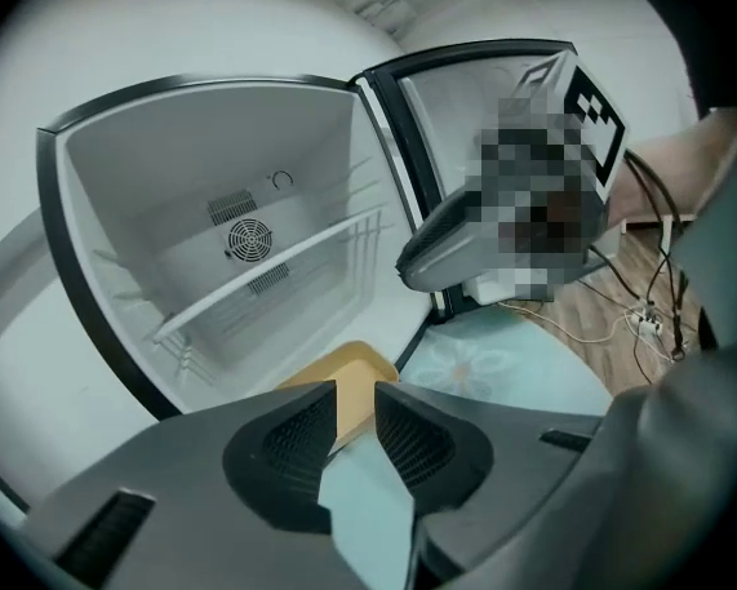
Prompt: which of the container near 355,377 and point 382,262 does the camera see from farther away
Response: That would be point 382,262.

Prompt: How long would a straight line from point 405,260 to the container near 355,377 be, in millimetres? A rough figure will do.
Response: I get 222 mm.

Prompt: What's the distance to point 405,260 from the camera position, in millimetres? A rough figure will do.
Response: It's roughly 153 mm from the lens.

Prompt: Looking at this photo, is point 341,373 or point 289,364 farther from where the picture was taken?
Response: It would be point 289,364.

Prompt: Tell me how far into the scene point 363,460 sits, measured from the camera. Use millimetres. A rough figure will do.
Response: 231 mm or so.

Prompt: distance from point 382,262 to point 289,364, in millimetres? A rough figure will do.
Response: roughly 290 mm

